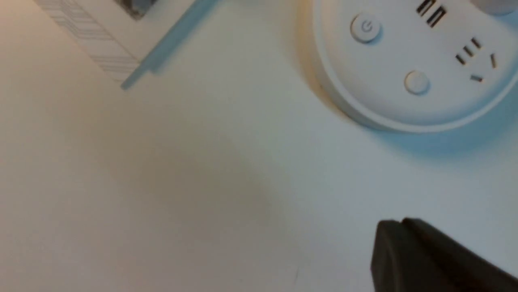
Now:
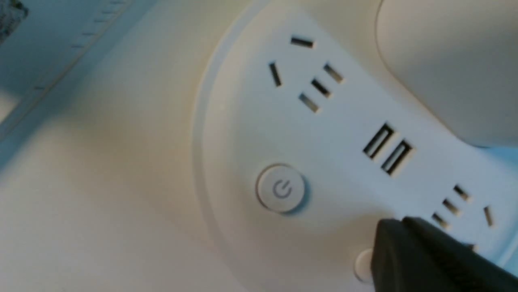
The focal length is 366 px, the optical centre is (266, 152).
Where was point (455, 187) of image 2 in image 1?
[472, 39]
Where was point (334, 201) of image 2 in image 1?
[396, 39]
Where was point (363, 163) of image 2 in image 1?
[415, 18]
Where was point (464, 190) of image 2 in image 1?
[478, 41]
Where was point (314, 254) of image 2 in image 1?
[380, 70]
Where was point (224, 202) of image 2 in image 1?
[331, 33]
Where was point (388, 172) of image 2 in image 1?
[431, 25]
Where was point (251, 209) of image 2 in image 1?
[346, 38]
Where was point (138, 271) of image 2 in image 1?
[266, 91]
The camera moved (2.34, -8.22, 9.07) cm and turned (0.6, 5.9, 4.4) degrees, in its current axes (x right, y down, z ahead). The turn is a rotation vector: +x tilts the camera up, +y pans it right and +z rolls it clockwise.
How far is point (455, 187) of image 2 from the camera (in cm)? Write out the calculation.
In image 1: (472, 39)
Lens distortion: small
Without the rotation = (472, 39) rotated by (-0.6, -5.9, -4.4) degrees = (416, 35)
Shift in y = 35 − 187 = -152 px
Pixels from centre = 35 − 152 = -117 px
Depth = (focal length × move down − pixels from centre × move ahead) / shift = (366 × (-8.22) − (-117) × 9.07) / (-152) = (-3008.52 − (-1061.19)) / (-152) = -1947.33 / (-152) = 12.8 cm
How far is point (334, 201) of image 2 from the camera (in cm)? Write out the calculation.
In image 1: (396, 39)
Lens distortion: small
Without the rotation = (396, 39) rotated by (-0.6, -5.9, -4.4) degrees = (346, 38)
Shift in y = 38 − 201 = -163 px
Pixels from centre = 38 − 152 = -114 px
Depth = (focal length × move down − pixels from centre × move ahead) / shift = (366 × (-8.22) − (-114) × 9.07) / (-163) = (-3008.52 − (-1033.98)) / (-163) = -1974.54 / (-163) = 12.1 cm
